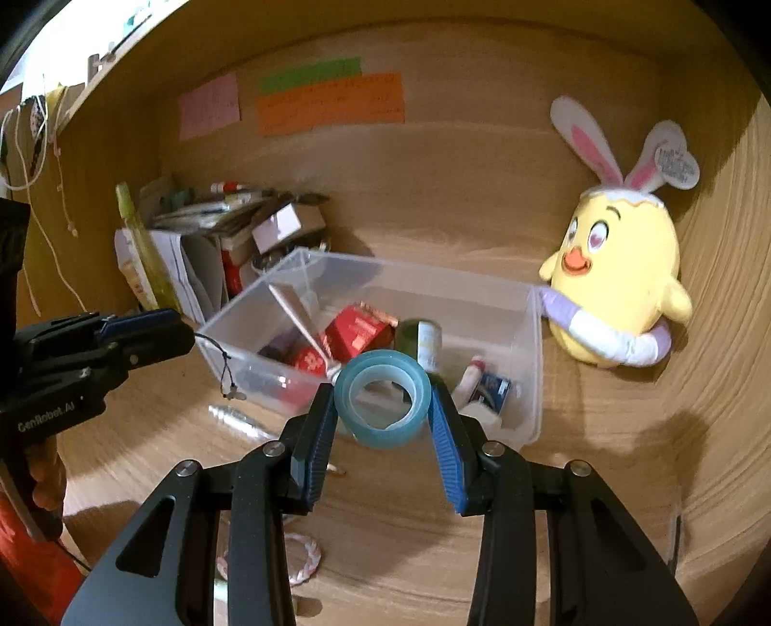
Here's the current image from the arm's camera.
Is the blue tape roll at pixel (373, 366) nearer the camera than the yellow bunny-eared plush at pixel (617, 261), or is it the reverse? blue tape roll
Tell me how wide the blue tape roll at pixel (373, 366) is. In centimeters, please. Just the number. 3.8
